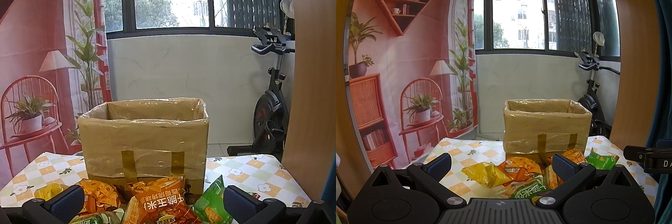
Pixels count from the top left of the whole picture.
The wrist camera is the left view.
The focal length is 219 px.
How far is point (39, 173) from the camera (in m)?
0.701
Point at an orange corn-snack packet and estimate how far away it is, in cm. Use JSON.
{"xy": [163, 211], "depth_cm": 38.1}
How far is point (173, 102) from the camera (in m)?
0.636
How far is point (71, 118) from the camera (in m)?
1.438
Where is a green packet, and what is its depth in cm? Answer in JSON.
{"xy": [213, 209], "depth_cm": 41.4}
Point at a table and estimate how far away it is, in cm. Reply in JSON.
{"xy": [257, 173], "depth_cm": 63.5}
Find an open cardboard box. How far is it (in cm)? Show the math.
Location: (146, 143)
Opposite edges: (81, 139), (206, 149)
Size in the image = √((206 - 81)² + (149 - 139)²) = 125 px
True size ≈ 29.1 cm
Depth = focal length × true size / size in the image = 219 × 29.1 / 125 = 51.0 cm
